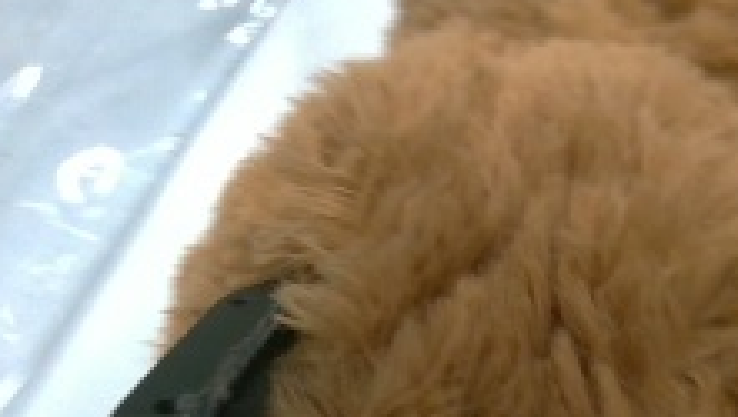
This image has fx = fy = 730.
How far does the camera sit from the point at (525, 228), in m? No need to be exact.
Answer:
~0.08 m
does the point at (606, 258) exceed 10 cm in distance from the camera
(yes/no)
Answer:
no
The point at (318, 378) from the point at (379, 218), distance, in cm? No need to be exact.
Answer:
~2 cm
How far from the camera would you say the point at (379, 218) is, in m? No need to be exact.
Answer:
~0.09 m
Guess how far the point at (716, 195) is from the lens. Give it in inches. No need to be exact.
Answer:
~3 in
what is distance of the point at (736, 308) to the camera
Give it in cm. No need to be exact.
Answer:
~7 cm
